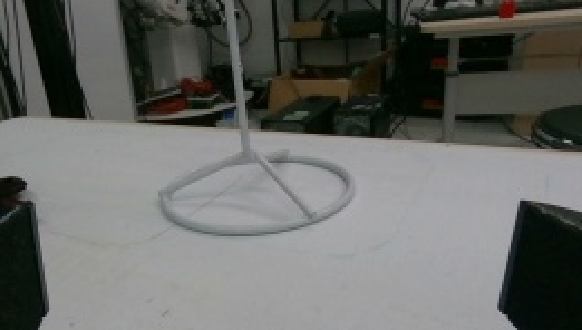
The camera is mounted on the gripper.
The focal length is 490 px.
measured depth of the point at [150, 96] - 3.247 metres
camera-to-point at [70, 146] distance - 0.508 metres
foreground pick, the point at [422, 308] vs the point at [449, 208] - the point at [422, 308]
